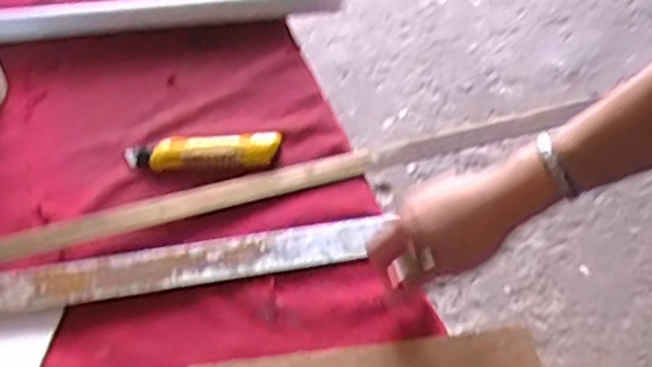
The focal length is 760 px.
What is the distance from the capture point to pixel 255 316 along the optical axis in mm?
652

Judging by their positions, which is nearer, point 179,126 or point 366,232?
point 366,232

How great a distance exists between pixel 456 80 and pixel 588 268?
60.8cm

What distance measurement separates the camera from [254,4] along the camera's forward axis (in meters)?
0.886

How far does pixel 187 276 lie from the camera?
0.671 meters

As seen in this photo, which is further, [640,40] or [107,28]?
[640,40]

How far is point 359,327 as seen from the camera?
2.100 feet

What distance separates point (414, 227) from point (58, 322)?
312 mm

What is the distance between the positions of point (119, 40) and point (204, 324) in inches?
15.71

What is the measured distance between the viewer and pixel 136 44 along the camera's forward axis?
88.2 centimetres

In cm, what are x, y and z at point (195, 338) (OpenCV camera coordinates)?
(-10.8, 12.7, 64.0)

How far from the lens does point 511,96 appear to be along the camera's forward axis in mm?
1882

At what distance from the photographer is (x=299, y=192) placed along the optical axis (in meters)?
0.727

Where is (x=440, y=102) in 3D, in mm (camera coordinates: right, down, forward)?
(283, -201, 1863)

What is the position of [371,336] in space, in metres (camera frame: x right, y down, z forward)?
(0.037, 0.125, 0.636)

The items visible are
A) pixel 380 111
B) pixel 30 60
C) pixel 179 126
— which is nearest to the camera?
pixel 179 126

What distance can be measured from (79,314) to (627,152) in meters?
0.457

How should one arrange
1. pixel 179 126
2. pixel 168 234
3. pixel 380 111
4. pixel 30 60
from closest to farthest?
pixel 168 234
pixel 179 126
pixel 30 60
pixel 380 111

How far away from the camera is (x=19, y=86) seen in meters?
0.859

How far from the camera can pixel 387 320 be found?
64.6 centimetres

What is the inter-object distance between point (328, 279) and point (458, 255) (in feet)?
0.483

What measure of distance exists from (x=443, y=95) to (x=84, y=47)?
45.61 inches

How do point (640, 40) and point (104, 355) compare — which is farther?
point (640, 40)
